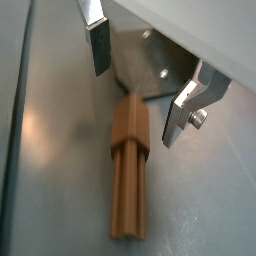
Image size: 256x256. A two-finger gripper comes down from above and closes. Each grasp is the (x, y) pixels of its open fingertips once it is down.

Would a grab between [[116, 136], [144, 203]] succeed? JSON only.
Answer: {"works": false, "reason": "too_narrow"}

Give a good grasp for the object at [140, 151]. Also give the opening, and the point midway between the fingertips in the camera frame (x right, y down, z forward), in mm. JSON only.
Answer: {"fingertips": [[99, 165], [159, 168]], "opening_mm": 61, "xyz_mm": [4, 30, 158]}

